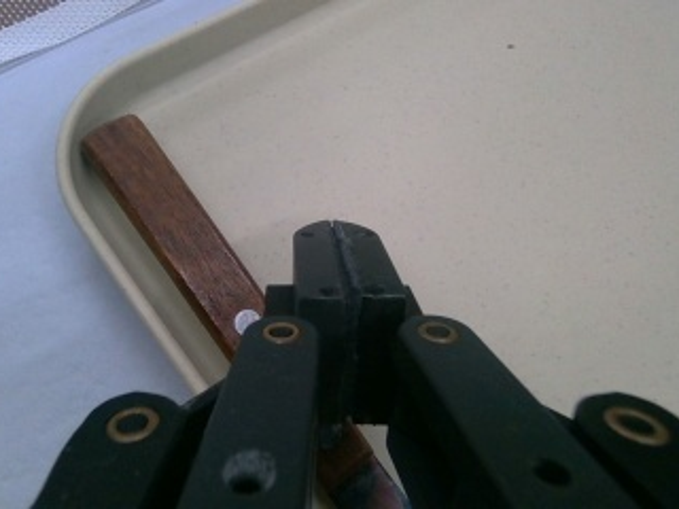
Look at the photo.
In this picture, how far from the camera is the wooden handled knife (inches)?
approximately 4.3 inches
